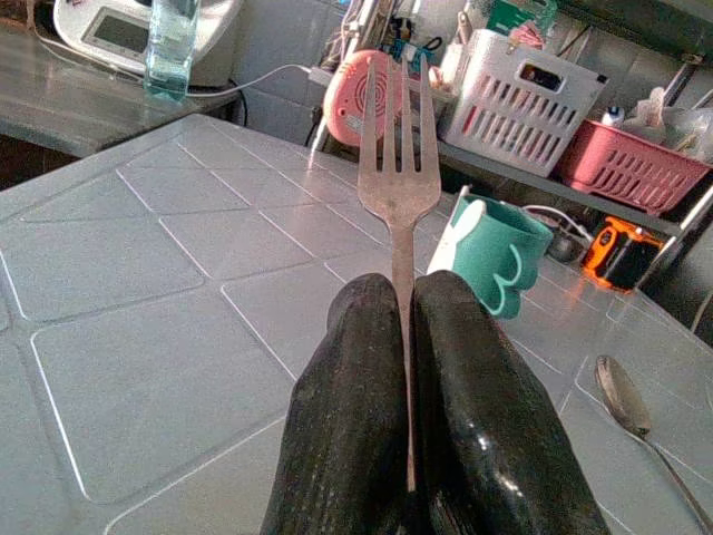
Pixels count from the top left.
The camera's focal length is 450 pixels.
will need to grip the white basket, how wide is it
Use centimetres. 22 centimetres
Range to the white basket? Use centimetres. 79 centimetres
